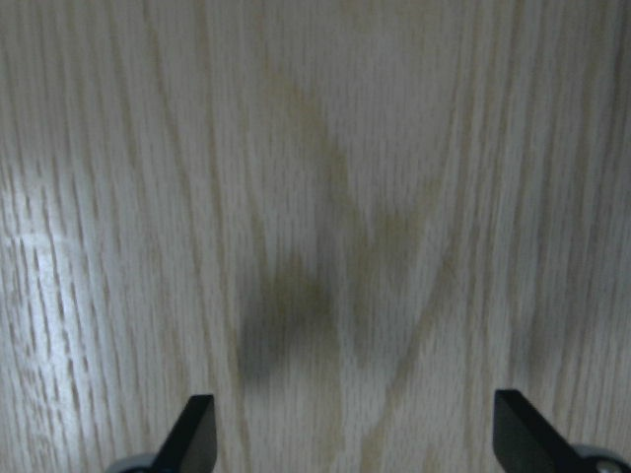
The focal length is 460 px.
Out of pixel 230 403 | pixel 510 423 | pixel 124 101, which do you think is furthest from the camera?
pixel 230 403

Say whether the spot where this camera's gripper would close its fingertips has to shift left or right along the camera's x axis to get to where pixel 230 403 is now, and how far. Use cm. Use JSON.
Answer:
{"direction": "left", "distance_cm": 4.6}

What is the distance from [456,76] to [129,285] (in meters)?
0.14

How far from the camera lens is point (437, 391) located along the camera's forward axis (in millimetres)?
181

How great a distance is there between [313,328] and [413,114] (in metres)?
0.09

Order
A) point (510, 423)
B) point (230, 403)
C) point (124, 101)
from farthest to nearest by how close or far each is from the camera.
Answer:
point (230, 403) → point (124, 101) → point (510, 423)

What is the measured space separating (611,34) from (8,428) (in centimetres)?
26.4

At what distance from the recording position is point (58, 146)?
155 mm

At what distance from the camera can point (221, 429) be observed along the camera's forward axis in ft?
0.58

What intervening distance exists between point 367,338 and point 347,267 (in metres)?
0.03

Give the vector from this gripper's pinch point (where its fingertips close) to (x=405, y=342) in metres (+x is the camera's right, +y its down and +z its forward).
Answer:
(0.022, -0.018, 0.016)

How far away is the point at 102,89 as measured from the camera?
152 millimetres

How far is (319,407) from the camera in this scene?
0.591ft

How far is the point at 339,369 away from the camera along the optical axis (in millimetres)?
177

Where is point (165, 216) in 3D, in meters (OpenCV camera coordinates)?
(-0.054, -0.008, 0.162)

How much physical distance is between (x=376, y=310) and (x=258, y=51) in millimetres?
101

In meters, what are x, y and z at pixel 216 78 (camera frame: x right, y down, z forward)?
(-0.034, -0.054, 0.153)

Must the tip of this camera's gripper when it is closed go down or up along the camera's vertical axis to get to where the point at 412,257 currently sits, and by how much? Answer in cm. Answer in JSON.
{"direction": "up", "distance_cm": 5.0}

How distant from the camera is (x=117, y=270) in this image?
0.17 m

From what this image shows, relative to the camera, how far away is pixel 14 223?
159 mm

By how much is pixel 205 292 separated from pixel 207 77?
7.5 centimetres

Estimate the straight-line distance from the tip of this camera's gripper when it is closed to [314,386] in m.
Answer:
0.02

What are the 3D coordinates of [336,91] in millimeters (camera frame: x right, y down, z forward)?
(7, -50, 157)

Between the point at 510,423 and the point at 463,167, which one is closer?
the point at 510,423

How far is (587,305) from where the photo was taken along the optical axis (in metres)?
0.18

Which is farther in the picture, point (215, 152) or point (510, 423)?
point (215, 152)
